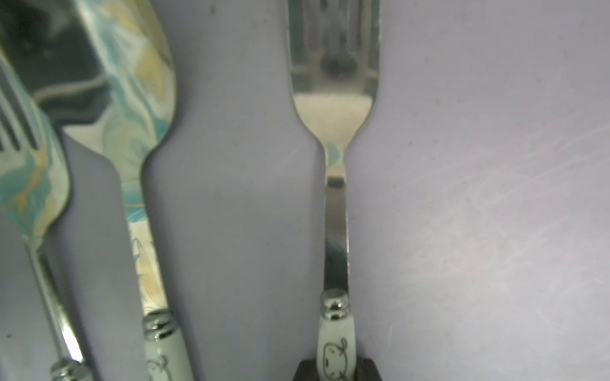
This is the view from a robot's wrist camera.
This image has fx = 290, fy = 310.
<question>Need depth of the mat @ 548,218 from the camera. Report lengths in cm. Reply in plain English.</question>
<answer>Estimated at 7.9 centimetres.</answer>
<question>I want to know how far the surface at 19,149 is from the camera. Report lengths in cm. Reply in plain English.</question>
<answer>Depth: 8.8 centimetres.</answer>
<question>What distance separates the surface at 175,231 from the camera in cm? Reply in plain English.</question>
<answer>Somewhere near 9.0 centimetres.</answer>
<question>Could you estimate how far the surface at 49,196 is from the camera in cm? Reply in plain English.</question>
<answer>Estimated at 9.1 centimetres.</answer>
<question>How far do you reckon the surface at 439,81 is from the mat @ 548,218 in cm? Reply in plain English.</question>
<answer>I get 5.1 centimetres.</answer>
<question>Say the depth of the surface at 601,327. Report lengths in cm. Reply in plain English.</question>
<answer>The depth is 8.3 centimetres.</answer>
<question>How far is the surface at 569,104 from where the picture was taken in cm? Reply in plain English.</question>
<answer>7.3 centimetres or so.</answer>
